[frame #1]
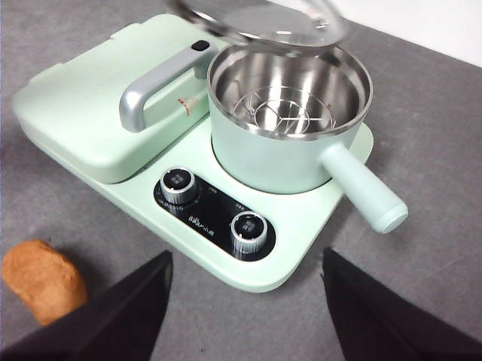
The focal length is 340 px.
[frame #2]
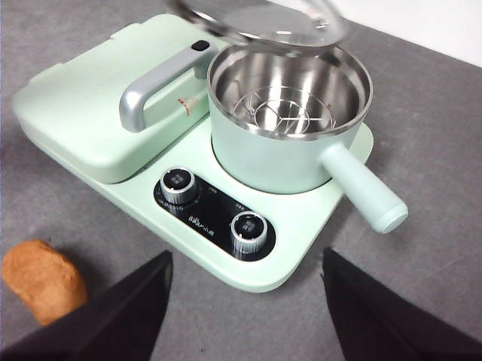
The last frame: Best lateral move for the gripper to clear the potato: right.
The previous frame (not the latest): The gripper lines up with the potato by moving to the left.
